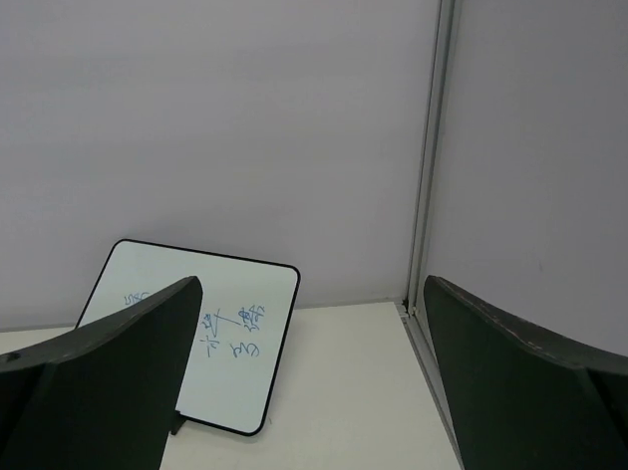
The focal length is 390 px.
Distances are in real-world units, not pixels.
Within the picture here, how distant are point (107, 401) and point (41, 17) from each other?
77.9 cm

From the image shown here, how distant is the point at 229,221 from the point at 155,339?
73.9cm

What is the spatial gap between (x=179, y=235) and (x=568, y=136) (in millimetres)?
709

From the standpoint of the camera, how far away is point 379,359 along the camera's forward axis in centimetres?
77.6

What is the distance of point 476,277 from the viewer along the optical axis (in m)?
0.678

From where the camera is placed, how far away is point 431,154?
794 millimetres

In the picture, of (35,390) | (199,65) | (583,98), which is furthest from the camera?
(199,65)

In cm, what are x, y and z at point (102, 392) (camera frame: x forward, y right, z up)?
(8.2, -4.6, -3.4)

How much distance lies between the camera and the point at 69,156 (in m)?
0.734

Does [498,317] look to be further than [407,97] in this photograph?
No

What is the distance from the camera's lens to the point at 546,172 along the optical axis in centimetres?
48.8

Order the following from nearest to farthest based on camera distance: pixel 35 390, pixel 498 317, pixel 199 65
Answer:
pixel 35 390 → pixel 498 317 → pixel 199 65

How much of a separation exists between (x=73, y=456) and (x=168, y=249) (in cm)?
76.3

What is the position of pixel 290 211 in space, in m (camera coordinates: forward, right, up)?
(0.838, -0.050, 0.050)

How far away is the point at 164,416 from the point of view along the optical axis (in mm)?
115

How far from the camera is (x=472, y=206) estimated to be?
2.210ft

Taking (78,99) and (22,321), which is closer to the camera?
(78,99)

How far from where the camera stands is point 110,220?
80.2 cm

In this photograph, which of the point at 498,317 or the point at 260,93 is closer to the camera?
the point at 498,317

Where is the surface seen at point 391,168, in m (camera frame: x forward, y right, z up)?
(0.816, 0.162, 0.138)

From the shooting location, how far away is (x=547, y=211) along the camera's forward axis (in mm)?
490

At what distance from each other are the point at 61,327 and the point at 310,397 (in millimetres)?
628

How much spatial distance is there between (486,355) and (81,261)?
3.033 feet
